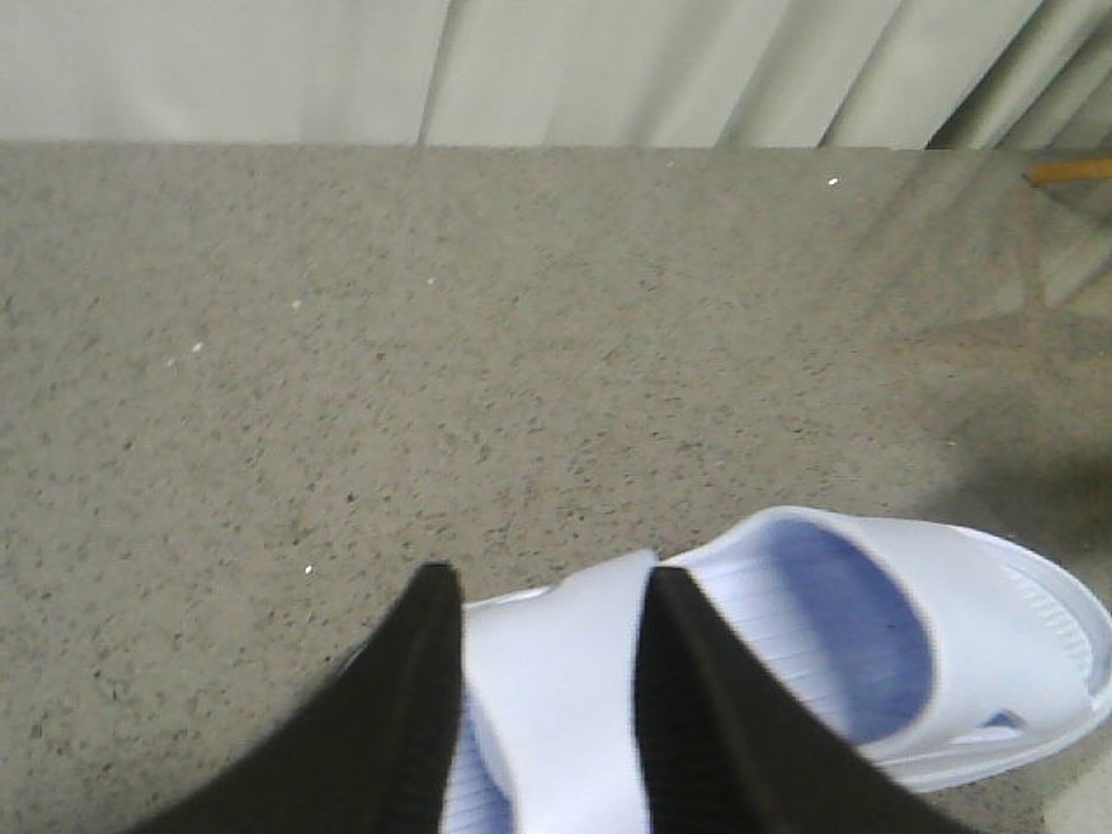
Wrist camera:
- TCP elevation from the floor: 18.2 cm
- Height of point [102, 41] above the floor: 4.9 cm
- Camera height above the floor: 28.0 cm
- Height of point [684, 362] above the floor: 0.0 cm
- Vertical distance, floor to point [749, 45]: 8.5 cm
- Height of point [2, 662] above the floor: 0.0 cm
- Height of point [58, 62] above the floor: 3.7 cm
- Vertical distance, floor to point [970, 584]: 9.2 cm
